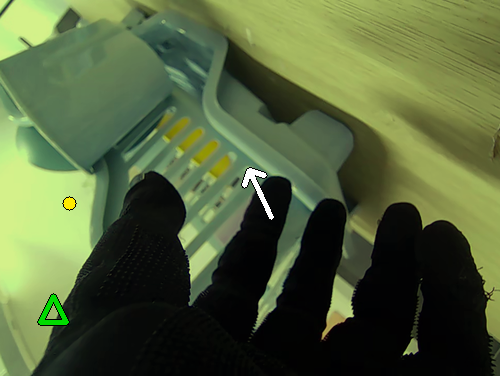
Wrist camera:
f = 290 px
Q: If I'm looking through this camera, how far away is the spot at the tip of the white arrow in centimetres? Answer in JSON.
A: {"estimate_cm": 21.2}
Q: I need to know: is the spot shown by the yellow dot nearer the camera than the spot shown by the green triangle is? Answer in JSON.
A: {"estimate": false}
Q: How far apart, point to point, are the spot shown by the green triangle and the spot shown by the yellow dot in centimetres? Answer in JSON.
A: {"estimate_cm": 28.7}
